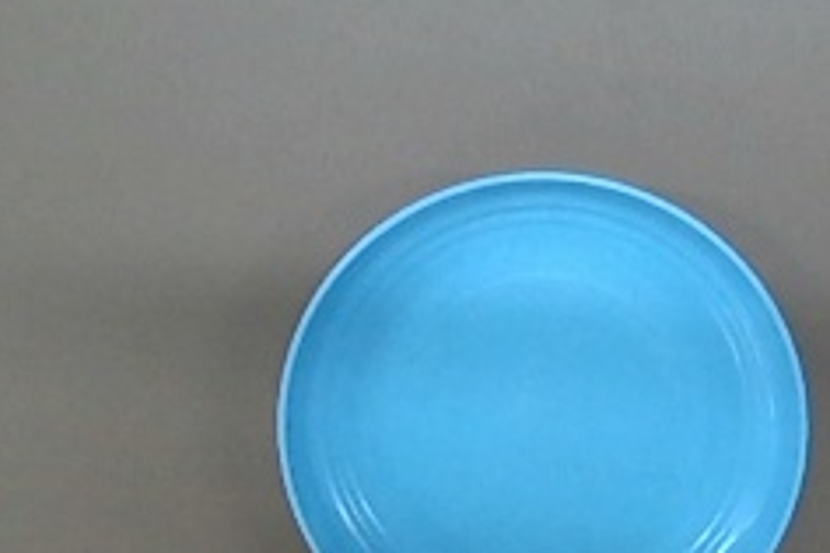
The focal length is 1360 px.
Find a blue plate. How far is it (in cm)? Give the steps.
Location: (544, 379)
Edges: (278, 425), (807, 425)
Size in pixels = 807 - 278 = 529 px
Actual size ≈ 19.8 cm
Distance = focal length × actual size / size in pixels = 1360 × 19.8 / 529 = 50.9 cm
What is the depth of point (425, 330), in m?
0.516
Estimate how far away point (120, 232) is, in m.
0.511
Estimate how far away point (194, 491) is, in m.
0.540
